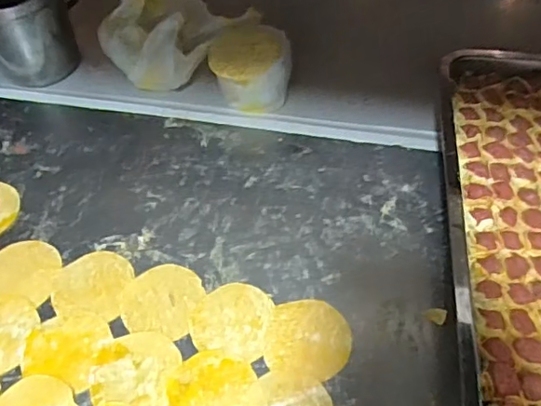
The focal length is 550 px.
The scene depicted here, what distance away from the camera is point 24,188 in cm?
63.6

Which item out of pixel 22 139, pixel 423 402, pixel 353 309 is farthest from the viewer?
pixel 22 139

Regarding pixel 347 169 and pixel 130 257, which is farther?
pixel 347 169

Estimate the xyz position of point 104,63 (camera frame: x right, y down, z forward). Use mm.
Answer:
(-234, -197, 777)

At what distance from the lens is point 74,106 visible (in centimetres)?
70.7

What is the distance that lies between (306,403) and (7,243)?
35.9 cm

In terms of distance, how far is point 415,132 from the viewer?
26.65 inches

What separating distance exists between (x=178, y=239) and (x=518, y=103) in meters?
0.426

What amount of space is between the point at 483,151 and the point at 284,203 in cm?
22.6

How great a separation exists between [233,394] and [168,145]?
1.019 feet

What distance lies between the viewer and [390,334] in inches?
20.73

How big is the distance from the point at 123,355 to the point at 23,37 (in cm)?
43.5

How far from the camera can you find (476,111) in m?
0.638

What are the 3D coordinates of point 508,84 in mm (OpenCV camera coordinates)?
(286, -143, 660)

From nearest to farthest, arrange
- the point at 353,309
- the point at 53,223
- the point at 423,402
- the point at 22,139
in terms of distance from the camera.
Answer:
the point at 423,402, the point at 353,309, the point at 53,223, the point at 22,139

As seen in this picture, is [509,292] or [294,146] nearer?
[509,292]

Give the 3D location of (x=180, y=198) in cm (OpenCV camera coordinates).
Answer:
(-10.2, -0.5, 62.3)

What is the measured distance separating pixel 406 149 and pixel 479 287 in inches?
8.03

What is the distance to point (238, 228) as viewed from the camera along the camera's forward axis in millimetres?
598

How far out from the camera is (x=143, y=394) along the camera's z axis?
1.633ft

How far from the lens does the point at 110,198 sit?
0.628 m

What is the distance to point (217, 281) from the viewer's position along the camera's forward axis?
564 millimetres
